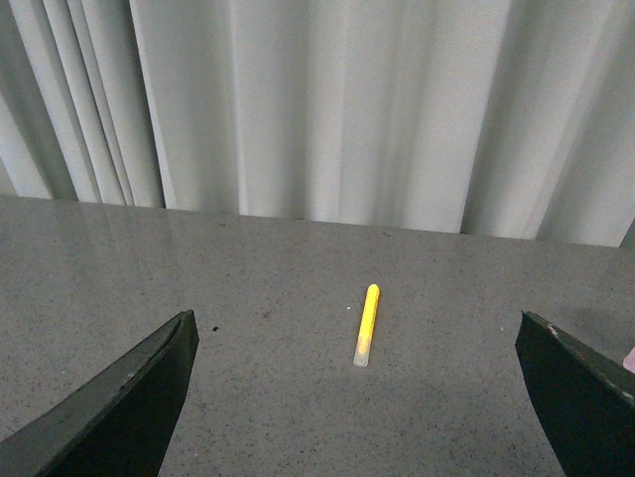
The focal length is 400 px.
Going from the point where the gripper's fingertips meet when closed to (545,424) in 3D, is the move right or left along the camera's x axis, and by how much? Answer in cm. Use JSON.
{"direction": "right", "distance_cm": 4.3}

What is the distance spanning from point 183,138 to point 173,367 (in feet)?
2.041

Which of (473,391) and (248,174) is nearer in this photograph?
(473,391)

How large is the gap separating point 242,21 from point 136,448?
0.565m

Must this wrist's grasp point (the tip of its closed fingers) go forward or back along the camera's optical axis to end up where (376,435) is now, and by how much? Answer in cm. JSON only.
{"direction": "forward", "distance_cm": 25.5}

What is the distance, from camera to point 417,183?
0.646 meters

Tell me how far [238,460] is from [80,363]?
0.211m

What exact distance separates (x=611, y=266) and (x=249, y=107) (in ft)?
2.015

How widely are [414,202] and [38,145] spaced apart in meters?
0.685

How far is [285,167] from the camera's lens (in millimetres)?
665

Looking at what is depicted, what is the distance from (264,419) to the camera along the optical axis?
0.367 metres

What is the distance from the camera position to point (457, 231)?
686 mm

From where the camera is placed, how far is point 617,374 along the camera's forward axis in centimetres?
7.6

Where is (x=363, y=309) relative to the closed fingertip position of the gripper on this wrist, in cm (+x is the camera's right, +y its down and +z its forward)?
(5.0, 6.2, 40.4)

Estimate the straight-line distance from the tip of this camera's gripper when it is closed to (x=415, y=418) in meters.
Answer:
0.317

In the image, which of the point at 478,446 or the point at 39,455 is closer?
the point at 39,455

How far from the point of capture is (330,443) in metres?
0.348

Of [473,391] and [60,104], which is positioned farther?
[60,104]

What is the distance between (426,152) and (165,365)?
59.1 cm

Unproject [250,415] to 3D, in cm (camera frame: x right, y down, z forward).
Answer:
(-6.3, 16.1, 36.9)

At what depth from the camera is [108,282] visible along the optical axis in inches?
21.19

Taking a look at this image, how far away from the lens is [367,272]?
57.6 cm

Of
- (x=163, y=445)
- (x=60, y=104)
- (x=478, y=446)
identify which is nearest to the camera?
(x=163, y=445)

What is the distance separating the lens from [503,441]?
355 mm

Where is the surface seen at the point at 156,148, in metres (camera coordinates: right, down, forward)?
(-0.275, -0.163, 0.672)

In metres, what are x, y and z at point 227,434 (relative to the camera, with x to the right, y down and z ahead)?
(-0.080, 0.170, 0.352)

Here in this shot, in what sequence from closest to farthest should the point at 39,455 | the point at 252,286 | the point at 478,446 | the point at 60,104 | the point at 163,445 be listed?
the point at 39,455 < the point at 163,445 < the point at 478,446 < the point at 252,286 < the point at 60,104
